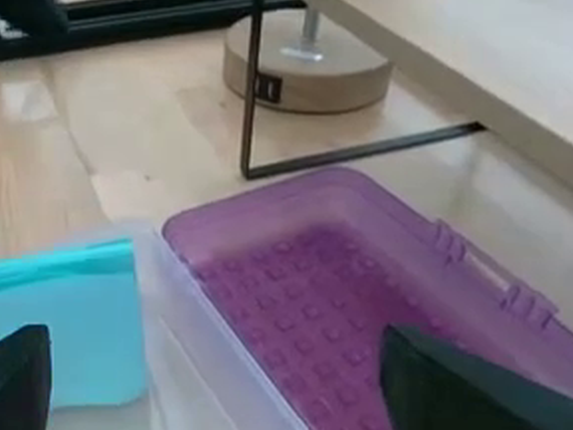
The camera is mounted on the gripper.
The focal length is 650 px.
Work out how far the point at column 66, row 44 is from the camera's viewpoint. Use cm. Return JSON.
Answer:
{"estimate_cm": 57}
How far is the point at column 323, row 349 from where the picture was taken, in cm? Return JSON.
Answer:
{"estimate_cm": 33}
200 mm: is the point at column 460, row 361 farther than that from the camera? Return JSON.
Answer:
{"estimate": false}
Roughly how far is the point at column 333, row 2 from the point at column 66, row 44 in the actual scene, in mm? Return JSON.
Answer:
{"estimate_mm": 343}
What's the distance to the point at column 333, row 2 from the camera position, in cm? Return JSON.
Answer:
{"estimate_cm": 31}
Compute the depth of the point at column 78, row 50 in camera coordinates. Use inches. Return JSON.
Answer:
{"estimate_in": 23}
